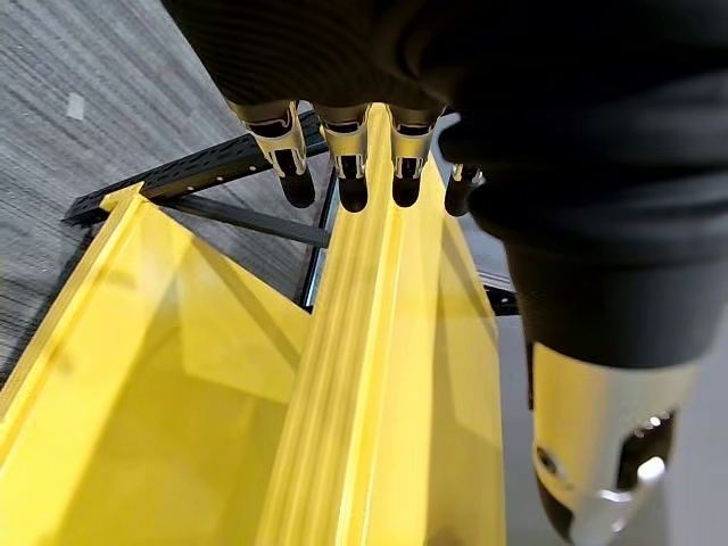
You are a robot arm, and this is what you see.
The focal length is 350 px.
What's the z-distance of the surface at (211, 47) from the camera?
7.4 centimetres
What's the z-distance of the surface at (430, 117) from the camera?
12.4 centimetres
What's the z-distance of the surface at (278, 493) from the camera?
16.4 centimetres
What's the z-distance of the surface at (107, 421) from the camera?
38.2 centimetres
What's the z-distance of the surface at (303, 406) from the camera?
18.1 centimetres
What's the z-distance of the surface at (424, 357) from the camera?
25.1 centimetres
